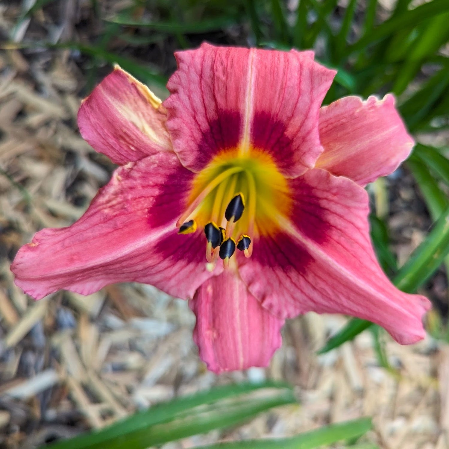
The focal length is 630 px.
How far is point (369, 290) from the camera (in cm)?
16.8
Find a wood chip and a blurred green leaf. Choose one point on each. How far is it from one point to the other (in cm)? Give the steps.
Wood chip: at (26, 323), depth ~ 26.2 cm
Blurred green leaf: at (178, 26), depth ~ 23.6 cm
Gap across the image ~ 13.3 cm
Depth gap = 26.2 - 23.6 = 2.6 cm
Straight-line distance = sqrt(gap across the image**2 + depth gap**2) = sqrt(13.3**2 + 2.6**2) = 13.6 cm
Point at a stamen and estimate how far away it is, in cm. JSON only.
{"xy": [251, 209], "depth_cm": 18.9}
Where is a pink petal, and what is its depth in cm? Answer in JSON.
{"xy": [121, 238], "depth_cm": 17.3}
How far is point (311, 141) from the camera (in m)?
0.163
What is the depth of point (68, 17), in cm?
28.3
